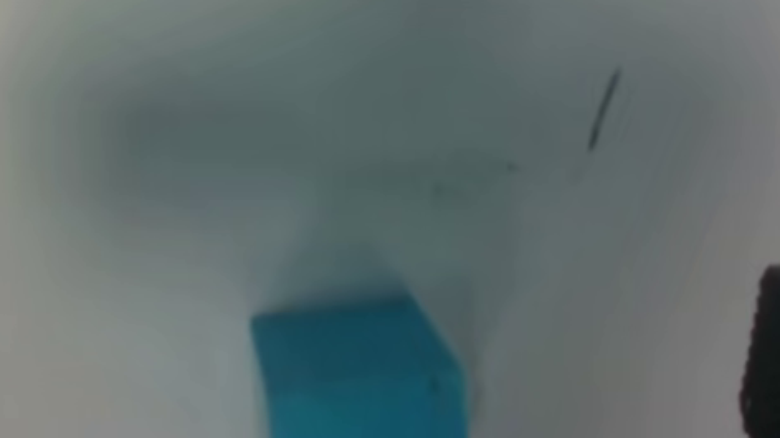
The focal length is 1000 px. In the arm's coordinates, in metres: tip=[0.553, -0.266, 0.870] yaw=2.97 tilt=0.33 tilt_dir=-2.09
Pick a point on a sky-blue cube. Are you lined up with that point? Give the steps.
Sky-blue cube: at (364, 384)
Going straight down, the gripper lands at: (237, 168)
Error right in the picture ≈ 0.022 m
Error up in the picture ≈ -0.037 m
Picture right, in the arm's axes = (cos(yaw), sin(yaw)) = (cos(2.97), sin(2.97)) = (-0.985, 0.171)
Picture up, in the arm's axes = (-sin(yaw), cos(yaw)) = (-0.171, -0.985)
Move = error right * picture right + error up * picture up = 0.022 * (-0.985, 0.171) + (-0.037) * (-0.171, -0.985) = (-0.015, 0.040) m
Target = tip + move = (0.553, -0.266) + (-0.015, 0.040) = (0.538, -0.226) m
Distance to move = sqrt((-0.015)^2 + 0.040^2) = 0.043 m
Lined up (within 0.02 m)? 0.043 >= 0.02, so no
